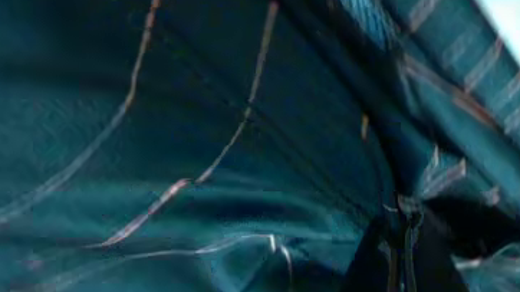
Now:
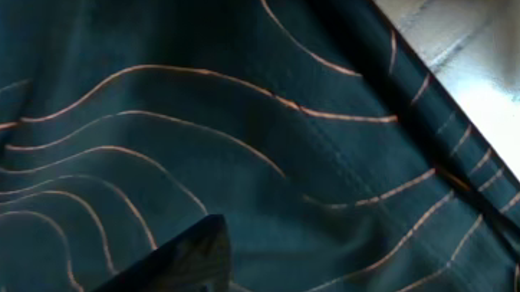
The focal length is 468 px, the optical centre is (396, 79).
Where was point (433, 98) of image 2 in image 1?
[452, 3]
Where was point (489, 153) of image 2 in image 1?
[519, 79]
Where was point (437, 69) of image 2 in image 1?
out of view
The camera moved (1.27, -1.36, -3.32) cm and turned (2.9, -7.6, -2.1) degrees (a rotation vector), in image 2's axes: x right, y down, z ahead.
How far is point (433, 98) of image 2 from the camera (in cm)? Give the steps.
Same point in image 1: (452, 3)
Lens distortion: small
Without the rotation = (452, 3) rotated by (-2.9, 7.6, 2.1) degrees = (518, 29)
Shift in x = 518 - 433 = 85 px
Pixels from centre = 518 - 396 = 122 px
Depth = (focal length · move right - pixels from centre · move ahead) / shift = (468 · 1.27 - 122 · (-3.32)) / 85 = (594.36 - (-405.04)) / 85 = 999.4 / 85 = 11.8 cm
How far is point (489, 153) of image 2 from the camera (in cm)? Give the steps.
Same point in image 1: (519, 79)
Lens distortion: small
Without the rotation = (519, 79) rotated by (-2.9, 7.6, 2.1) degrees = (588, 109)
Shift in x = 588 - 489 = 99 px
Pixels from centre = 588 - 396 = 192 px
Depth = (focal length · move right - pixels from centre · move ahead) / shift = (468 · 1.27 - 192 · (-3.32)) / 99 = (594.36 - (-637.44)) / 99 = 1231.8 / 99 = 12.4 cm
